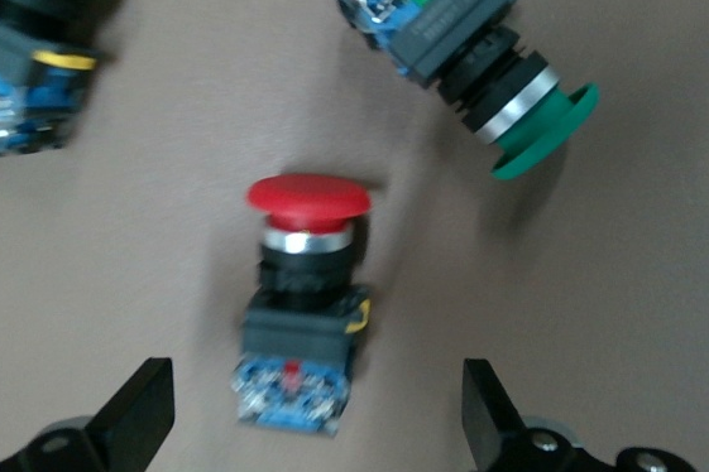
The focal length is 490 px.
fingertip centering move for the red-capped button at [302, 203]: Left 0.003 meters, then up 0.058 meters.
